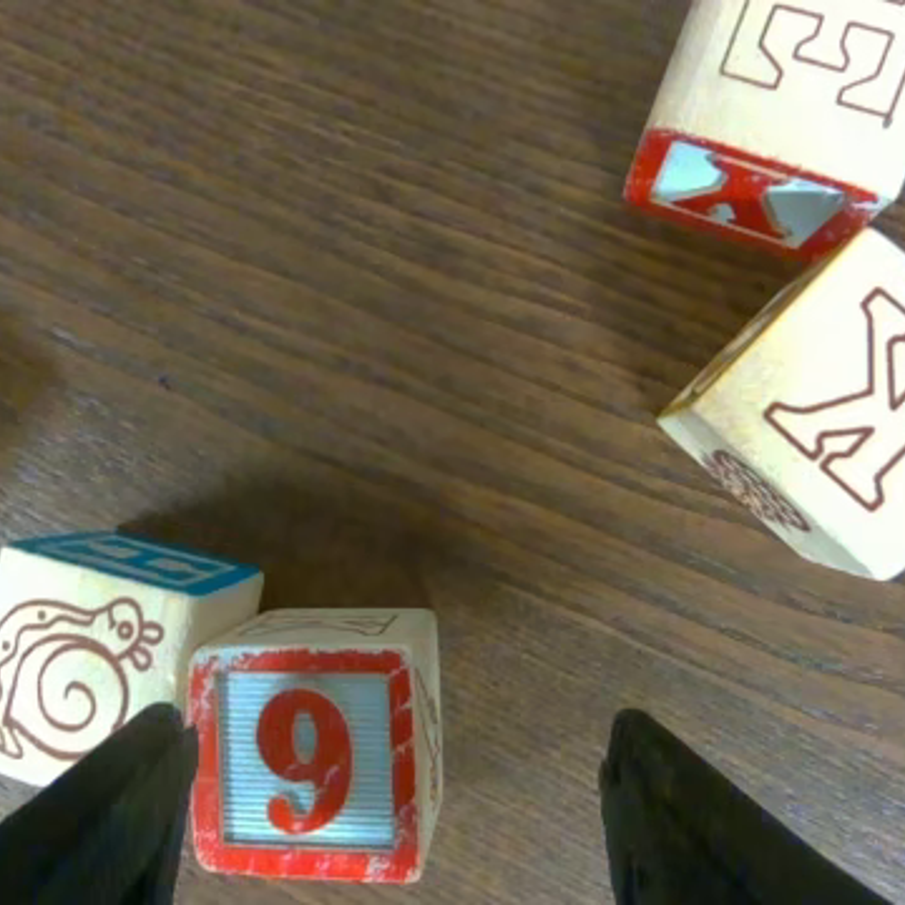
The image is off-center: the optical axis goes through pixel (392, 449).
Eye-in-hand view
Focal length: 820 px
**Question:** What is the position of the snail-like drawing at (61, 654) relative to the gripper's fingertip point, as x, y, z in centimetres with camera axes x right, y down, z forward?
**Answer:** [-4.3, -0.8, 1.2]

